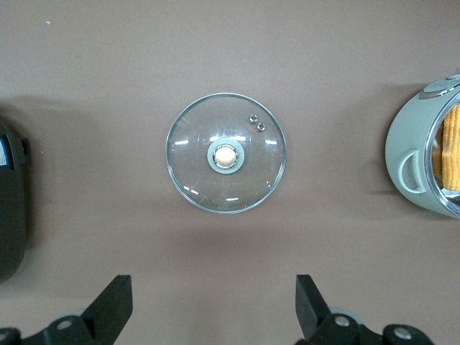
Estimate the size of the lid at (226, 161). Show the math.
Real size ≈ 23.7 cm
Edge pixels: (226, 93), (226, 213)
Size in the image = 213 - 93 = 120 px
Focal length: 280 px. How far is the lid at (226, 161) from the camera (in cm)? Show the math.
Distance from the camera = focal length × real size / size in the image = 280 × 23.7 / 120 = 55.3 cm
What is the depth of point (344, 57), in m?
0.530
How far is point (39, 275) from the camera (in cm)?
58.8
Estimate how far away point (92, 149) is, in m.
0.551
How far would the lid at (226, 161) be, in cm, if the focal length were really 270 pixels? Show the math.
Distance from the camera = focal length × real size / size in the image = 270 × 23.7 / 120 = 53.3 cm
